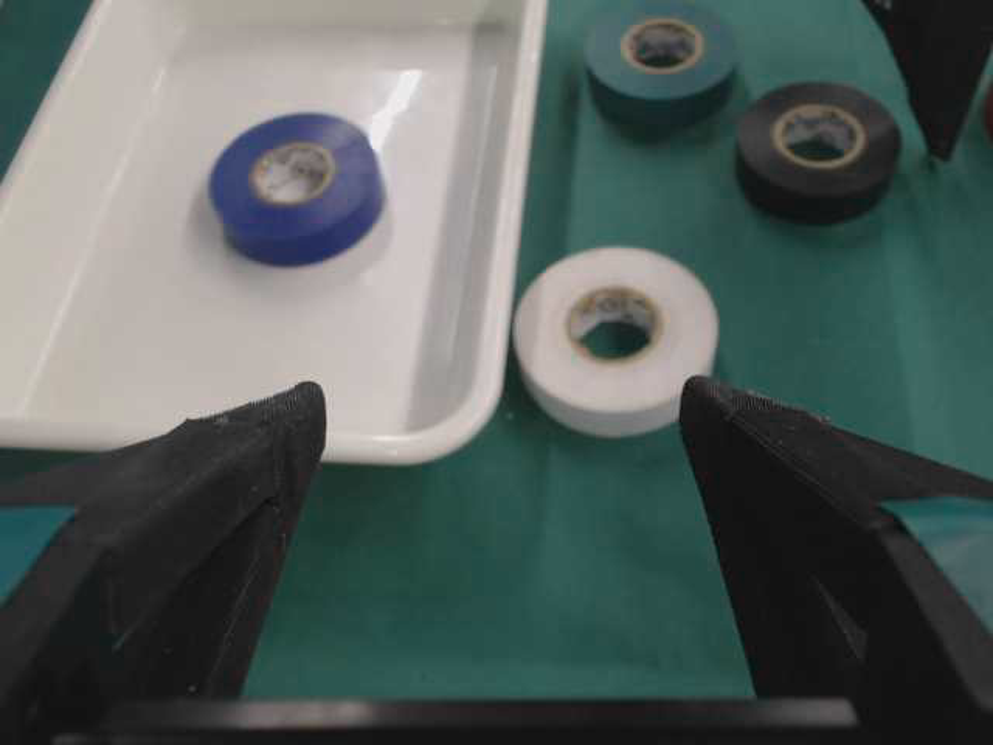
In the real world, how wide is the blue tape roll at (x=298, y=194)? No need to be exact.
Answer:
approximately 7 cm
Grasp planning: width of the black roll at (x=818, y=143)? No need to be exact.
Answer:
approximately 6 cm
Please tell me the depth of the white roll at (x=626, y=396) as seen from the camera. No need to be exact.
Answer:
approximately 35 cm
